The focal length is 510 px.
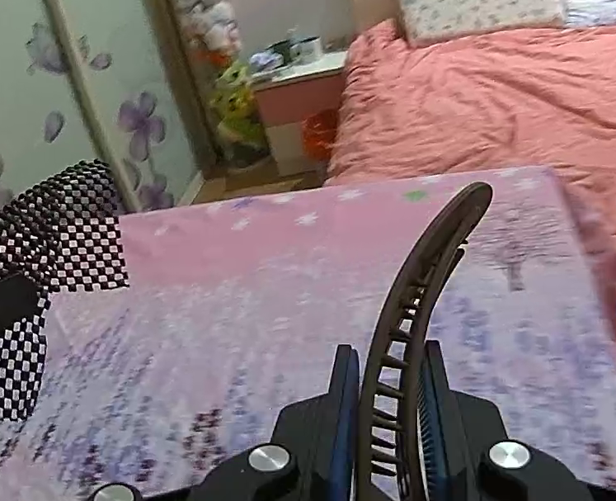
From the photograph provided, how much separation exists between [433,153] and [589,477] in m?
0.99

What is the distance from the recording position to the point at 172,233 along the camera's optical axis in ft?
1.87

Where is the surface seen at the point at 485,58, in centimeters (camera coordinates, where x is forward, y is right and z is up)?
(159.0, 59.8, 66.9)

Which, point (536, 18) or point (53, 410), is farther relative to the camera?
point (536, 18)

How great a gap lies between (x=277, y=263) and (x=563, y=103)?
111.1 centimetres

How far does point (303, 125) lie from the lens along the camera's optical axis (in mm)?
2095

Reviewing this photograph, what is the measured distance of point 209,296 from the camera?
1.481 ft

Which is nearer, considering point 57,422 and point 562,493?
point 562,493

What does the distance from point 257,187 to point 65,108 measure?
0.99 metres

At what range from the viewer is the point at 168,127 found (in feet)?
7.27

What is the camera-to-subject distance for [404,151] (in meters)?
1.19

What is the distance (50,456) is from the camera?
0.34m

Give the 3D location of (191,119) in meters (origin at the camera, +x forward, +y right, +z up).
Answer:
(2.431, -0.593, 0.641)

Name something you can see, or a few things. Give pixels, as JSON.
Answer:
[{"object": "brown hair clip", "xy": [420, 300]}]

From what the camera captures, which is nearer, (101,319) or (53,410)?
(53,410)

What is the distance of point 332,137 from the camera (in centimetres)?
196.0

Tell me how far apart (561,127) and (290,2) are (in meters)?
1.54

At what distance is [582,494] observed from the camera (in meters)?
0.06
